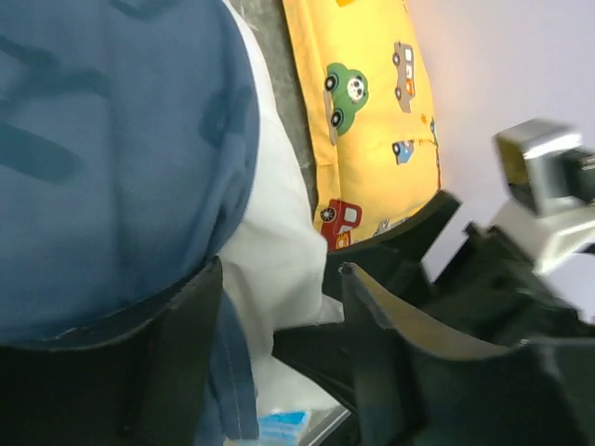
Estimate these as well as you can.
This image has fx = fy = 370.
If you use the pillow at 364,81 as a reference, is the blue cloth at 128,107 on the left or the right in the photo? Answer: left
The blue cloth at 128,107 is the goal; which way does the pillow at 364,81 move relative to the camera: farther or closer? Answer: closer
